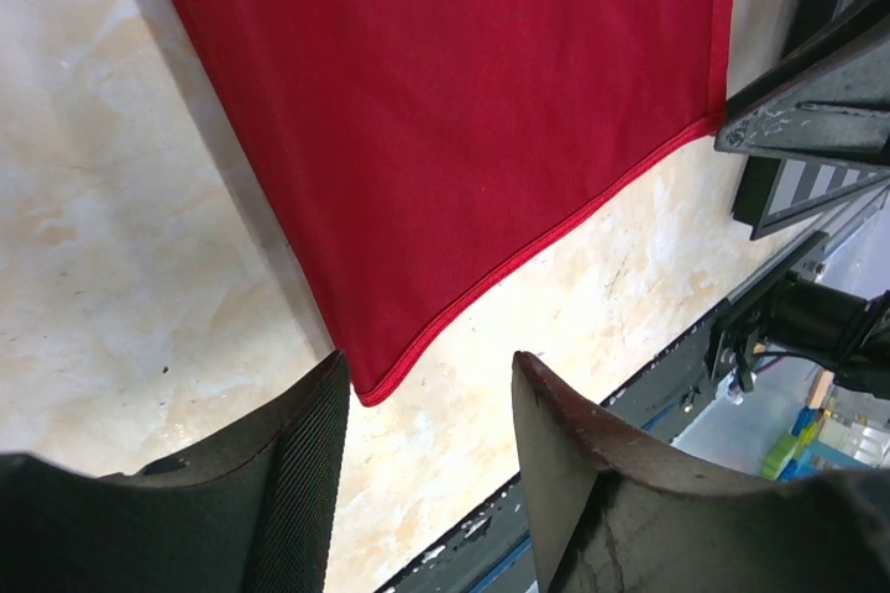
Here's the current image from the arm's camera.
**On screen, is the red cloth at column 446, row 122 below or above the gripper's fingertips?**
above

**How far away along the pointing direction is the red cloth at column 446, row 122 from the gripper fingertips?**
about 2.8 inches

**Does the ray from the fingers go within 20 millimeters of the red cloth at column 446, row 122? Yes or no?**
no

